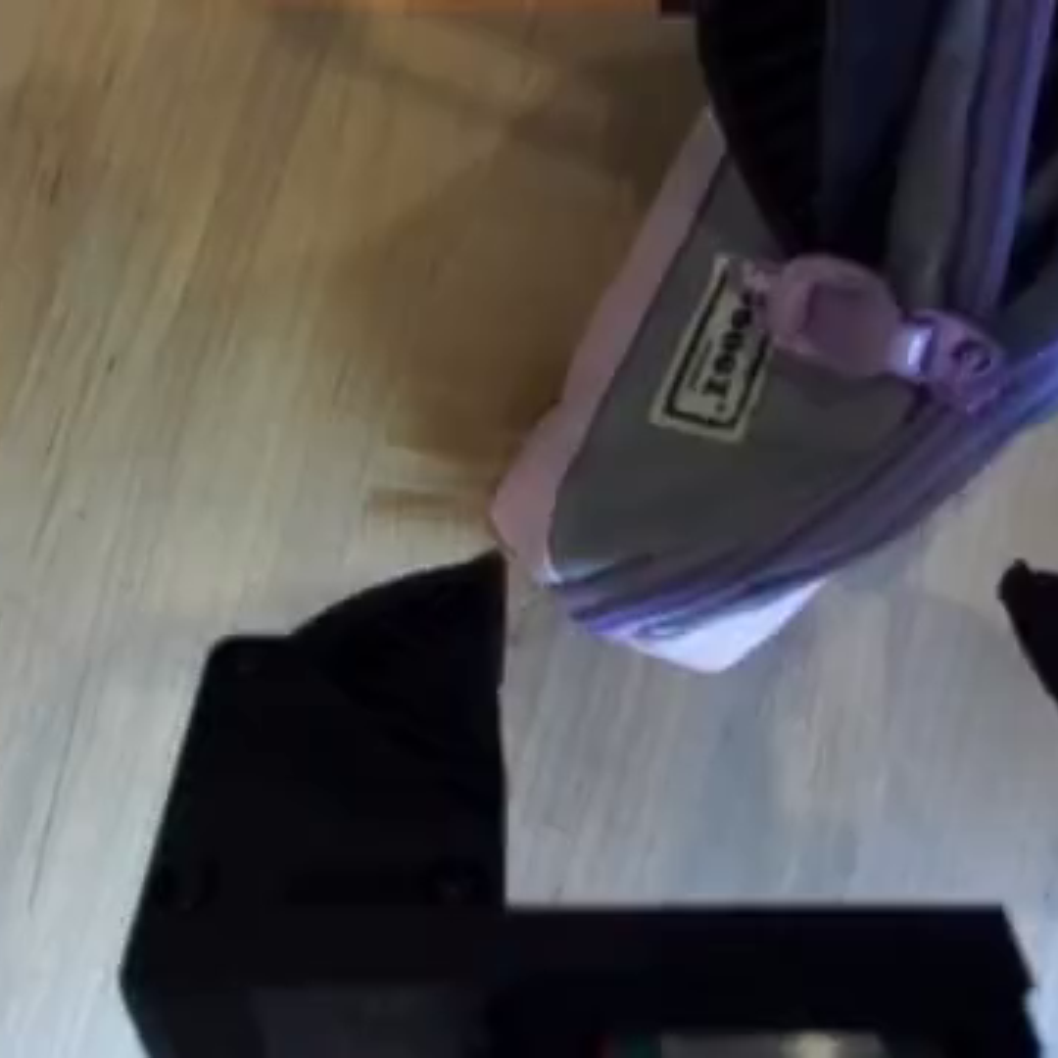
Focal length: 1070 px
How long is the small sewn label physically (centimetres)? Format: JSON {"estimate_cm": 3}
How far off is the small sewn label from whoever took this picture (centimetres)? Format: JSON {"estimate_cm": 21}
